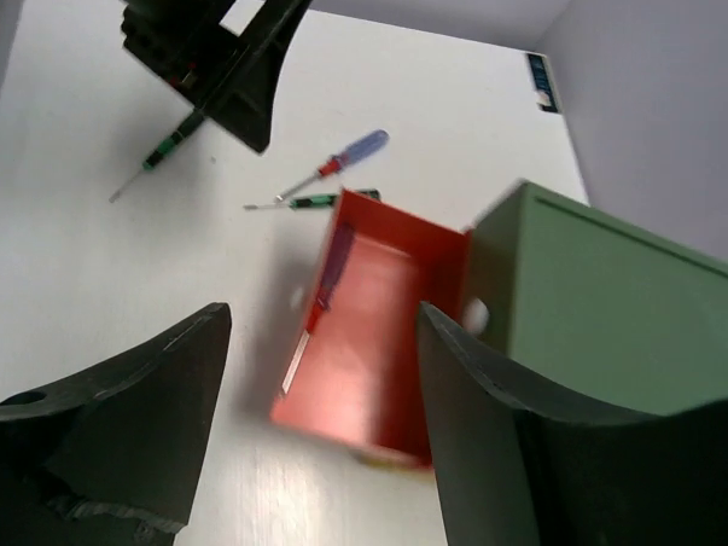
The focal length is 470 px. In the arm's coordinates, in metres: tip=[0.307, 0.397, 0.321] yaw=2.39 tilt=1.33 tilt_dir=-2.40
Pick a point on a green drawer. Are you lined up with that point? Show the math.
Green drawer: pixel (583, 294)
Spot straight below the gripper: (233, 420)
Offset right in the image ≈ 0.187 m
Offset up in the image ≈ 0.058 m
Image right, in the arm's axes = (cos(yaw), sin(yaw)) = (cos(2.39), sin(2.39)) = (-0.731, 0.683)
Image up, in the arm's axes = (-sin(yaw), cos(yaw)) = (-0.683, -0.731)
Move = offset right * image right + offset up * image up = 0.187 * (-0.731, 0.683) + 0.058 * (-0.683, -0.731) = (-0.176, 0.085) m
Goal = tip + move = (0.307, 0.397) + (-0.176, 0.085) = (0.131, 0.482) m
Distance to move = sqrt((-0.176)^2 + 0.085^2) = 0.195 m
Lined up (within 0.02 m)? 0.195 >= 0.02, so no
